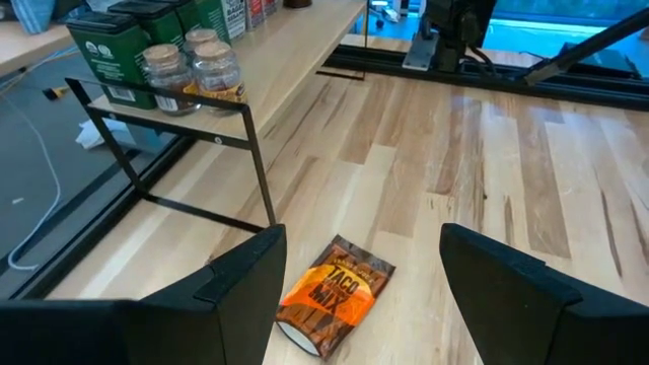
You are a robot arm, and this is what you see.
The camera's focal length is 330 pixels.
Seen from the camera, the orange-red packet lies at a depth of 12.6 in.
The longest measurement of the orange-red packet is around 5.0 in.
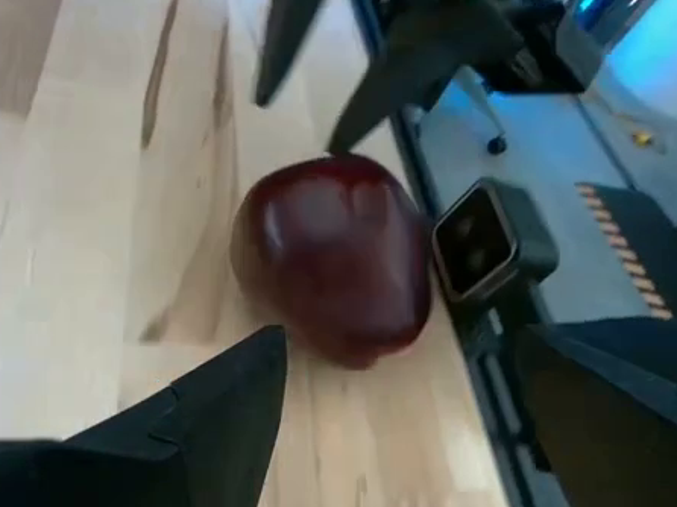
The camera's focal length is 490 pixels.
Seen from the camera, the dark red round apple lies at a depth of 6.1 in.
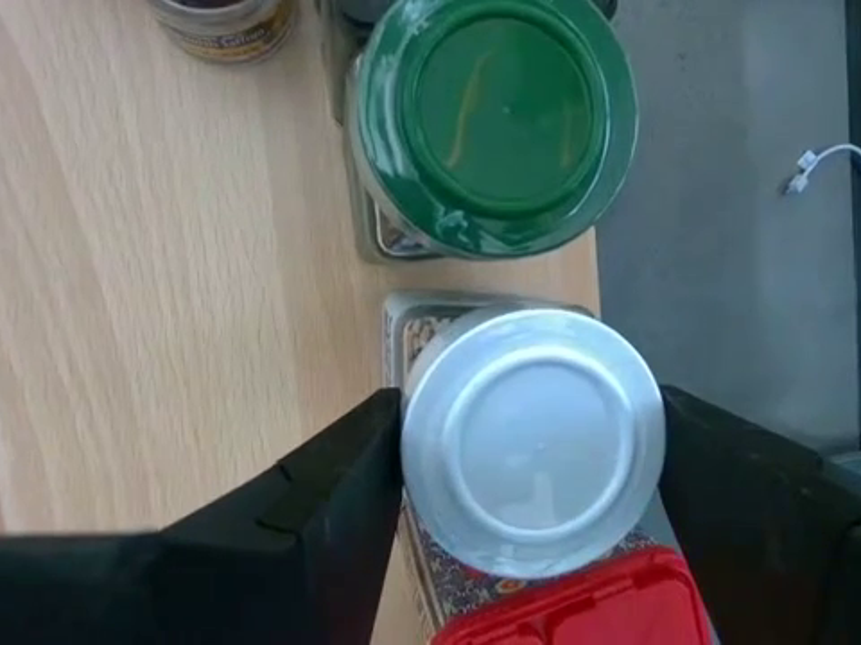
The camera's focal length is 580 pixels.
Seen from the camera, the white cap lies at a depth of 3.6 in.
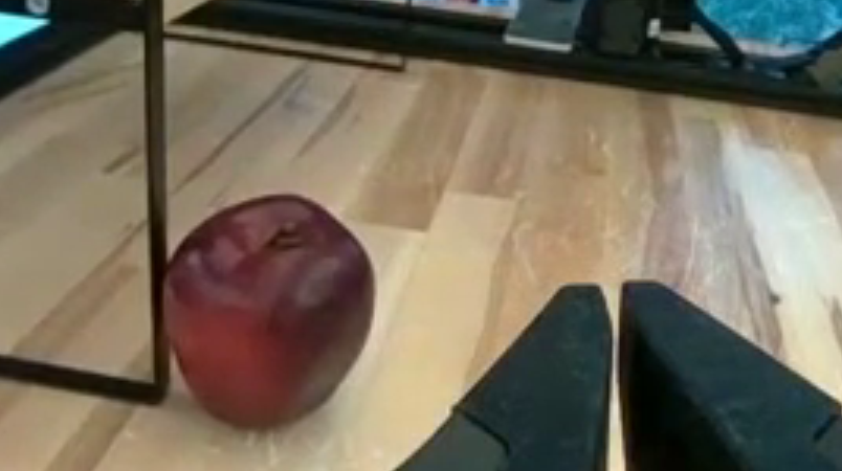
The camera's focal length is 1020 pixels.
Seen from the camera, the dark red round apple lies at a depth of 13.0 in.
